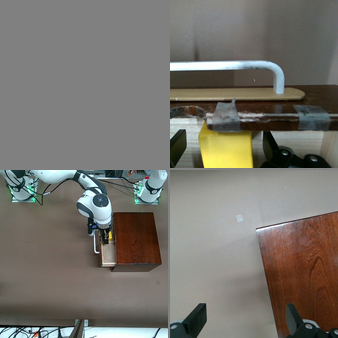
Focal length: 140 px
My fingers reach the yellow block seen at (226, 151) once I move 0.00 meters right, 0.00 meters down and 0.03 meters back.
